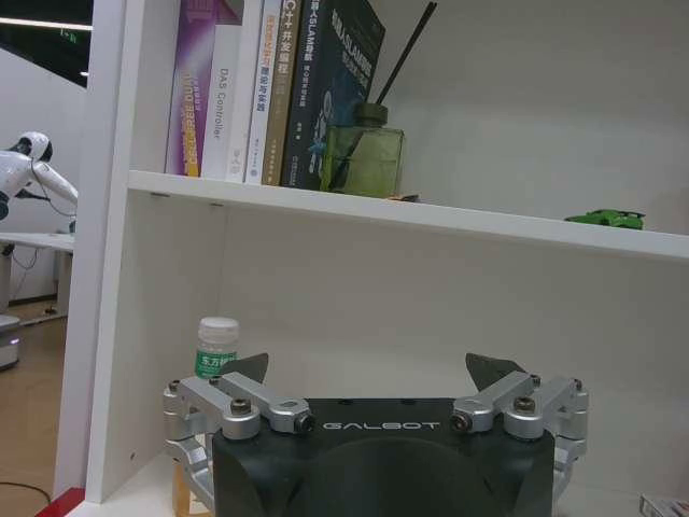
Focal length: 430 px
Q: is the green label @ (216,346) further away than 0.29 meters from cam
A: Yes
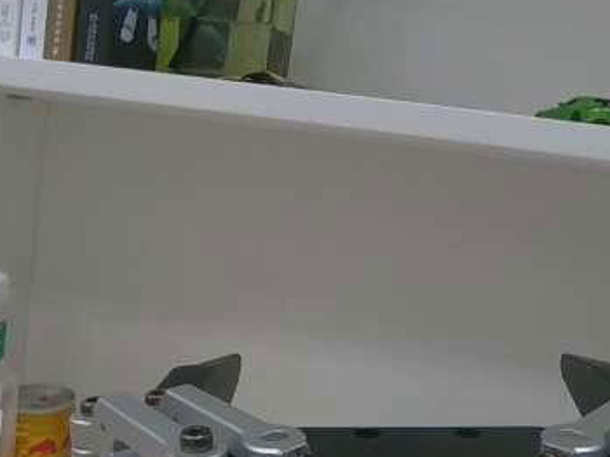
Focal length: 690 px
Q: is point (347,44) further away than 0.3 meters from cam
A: Yes
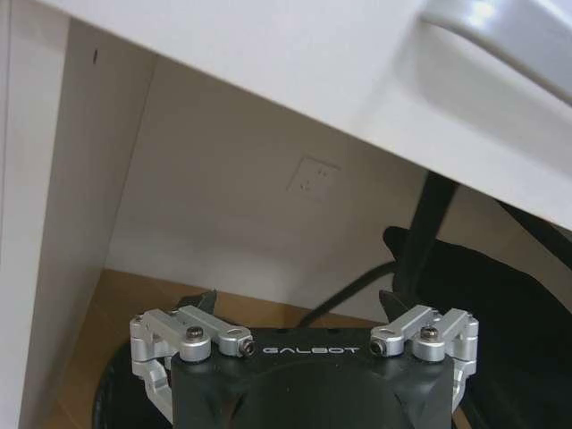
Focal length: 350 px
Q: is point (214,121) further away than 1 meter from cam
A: No
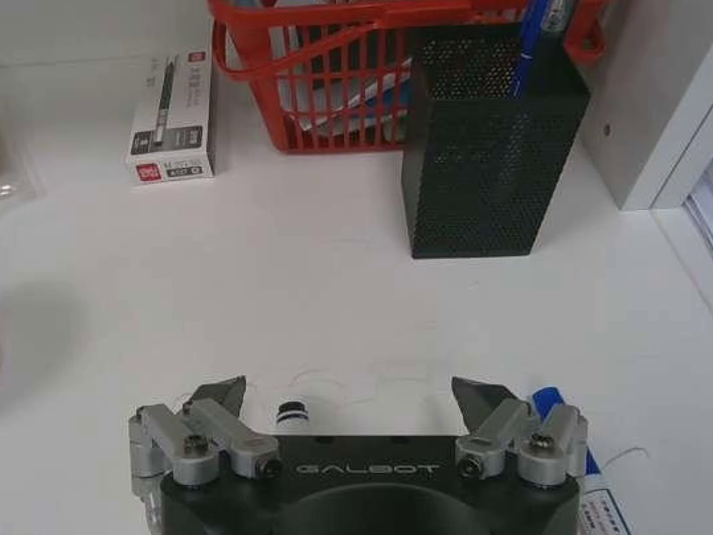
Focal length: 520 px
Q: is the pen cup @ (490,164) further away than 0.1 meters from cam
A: Yes
